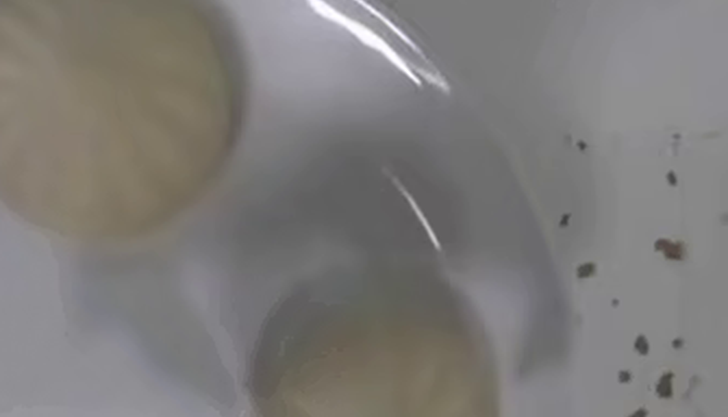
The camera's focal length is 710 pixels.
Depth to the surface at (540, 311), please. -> ~26.5 centimetres.
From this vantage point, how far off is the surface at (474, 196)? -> ~25.5 centimetres.
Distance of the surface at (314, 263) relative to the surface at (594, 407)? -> ~12.7 centimetres.
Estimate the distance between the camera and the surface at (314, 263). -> ~24.6 centimetres.
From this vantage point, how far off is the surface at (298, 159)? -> ~24.6 centimetres.
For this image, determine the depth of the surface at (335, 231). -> ~24.8 centimetres.
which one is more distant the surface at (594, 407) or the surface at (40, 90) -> The surface at (594, 407).
